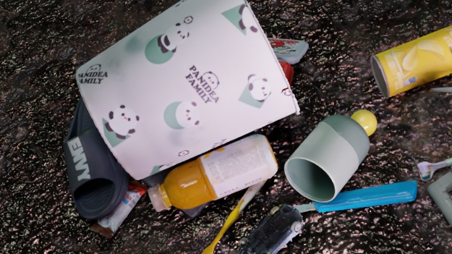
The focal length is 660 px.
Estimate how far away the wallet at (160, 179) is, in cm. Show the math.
Edge pixels: (153, 173), (196, 215)
Real span ≈ 9.3 cm
Apparent span = √((196 - 153)² + (215 - 173)²) = 60 px
Distance from the camera = focal length · real span / apparent span = 660 · 9.3 / 60 = 102.3 cm
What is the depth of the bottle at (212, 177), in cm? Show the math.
Edge pixels: (151, 201), (273, 152)
Real span ≈ 19.0 cm
Apparent span = √((273 - 151)² + (201 - 152)²) = 131 px
Distance from the camera = focal length · real span / apparent span = 660 · 19.0 / 131 = 95.7 cm
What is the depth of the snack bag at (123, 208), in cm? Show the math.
Edge pixels: (142, 184), (99, 233)
Real span ≈ 10.0 cm
Apparent span = √((142 - 99)² + (233 - 184)²) = 65 px
Distance from the camera = focal length · real span / apparent span = 660 · 10.0 / 65 = 101.5 cm
